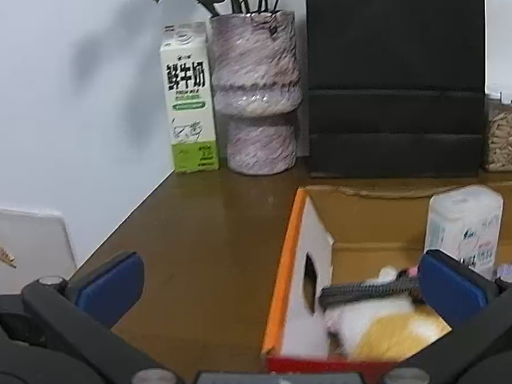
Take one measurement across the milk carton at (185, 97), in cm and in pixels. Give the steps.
True size: about 7.6 cm
Edges: (165, 100), (212, 95)
Size in the image = sqrt((212 - 165)^2 + (100 - 95)^2) = 47 px
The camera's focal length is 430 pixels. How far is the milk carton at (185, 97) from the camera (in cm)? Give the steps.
Distance from the camera = focal length * true size / size in the image = 430 * 7.6 / 47 = 69.5 cm
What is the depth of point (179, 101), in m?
0.663
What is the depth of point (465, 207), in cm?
33.5
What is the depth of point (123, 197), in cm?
85.8
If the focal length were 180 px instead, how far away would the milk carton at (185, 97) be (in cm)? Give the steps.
Distance from the camera = focal length * true size / size in the image = 180 * 7.6 / 47 = 29.1 cm
